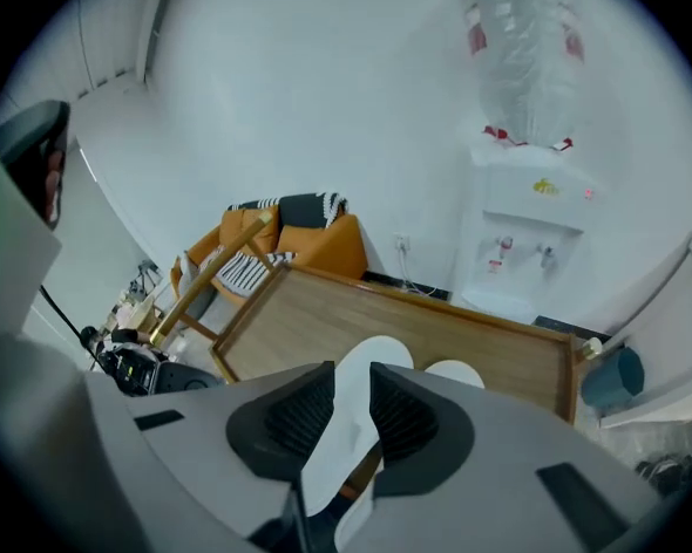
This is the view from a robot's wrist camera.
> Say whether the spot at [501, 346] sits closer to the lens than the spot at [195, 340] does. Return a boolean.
True
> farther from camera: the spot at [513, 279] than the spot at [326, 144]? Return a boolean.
False
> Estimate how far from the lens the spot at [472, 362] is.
Approx. 198 millimeters.
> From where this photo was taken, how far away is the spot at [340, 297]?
Approx. 352 millimeters.
